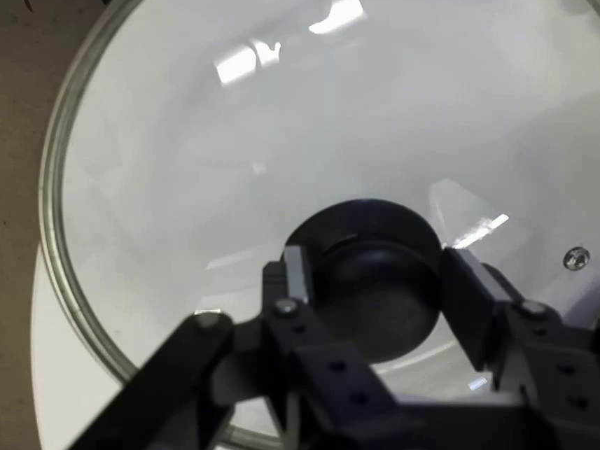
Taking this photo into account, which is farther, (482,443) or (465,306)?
(465,306)

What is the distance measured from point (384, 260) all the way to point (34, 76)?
43.11 inches

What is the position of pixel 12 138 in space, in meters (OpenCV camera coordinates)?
(-0.618, -0.187, 1.080)

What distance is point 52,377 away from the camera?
337 mm

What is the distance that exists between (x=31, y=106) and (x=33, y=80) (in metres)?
0.056

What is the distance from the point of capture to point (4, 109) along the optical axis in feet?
3.476

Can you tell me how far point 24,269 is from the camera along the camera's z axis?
1184 mm

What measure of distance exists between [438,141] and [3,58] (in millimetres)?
1049

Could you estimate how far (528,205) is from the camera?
0.978 ft

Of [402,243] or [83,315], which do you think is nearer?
[402,243]

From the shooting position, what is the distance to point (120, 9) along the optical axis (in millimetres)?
188

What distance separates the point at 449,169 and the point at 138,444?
24.3 centimetres

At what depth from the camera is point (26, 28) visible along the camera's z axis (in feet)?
3.296

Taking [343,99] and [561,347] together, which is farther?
[343,99]

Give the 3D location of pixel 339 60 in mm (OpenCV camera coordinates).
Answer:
(20, -84, 261)

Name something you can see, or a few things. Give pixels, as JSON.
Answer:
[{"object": "glass lid", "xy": [265, 151]}]

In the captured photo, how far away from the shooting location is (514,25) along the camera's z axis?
10.15 inches

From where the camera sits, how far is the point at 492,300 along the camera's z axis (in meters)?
0.135
